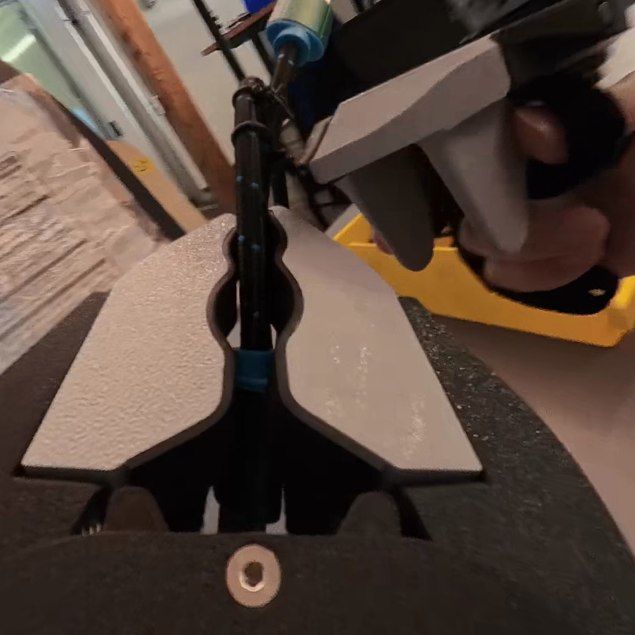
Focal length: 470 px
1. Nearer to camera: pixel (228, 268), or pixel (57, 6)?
Out of pixel (228, 268) and pixel (57, 6), closest to the camera is pixel (228, 268).
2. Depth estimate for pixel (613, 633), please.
Pixel (613, 633) is at a depth of 2.3 inches.
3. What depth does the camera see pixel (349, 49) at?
Pixel (349, 49) sits 53.7 inches from the camera.
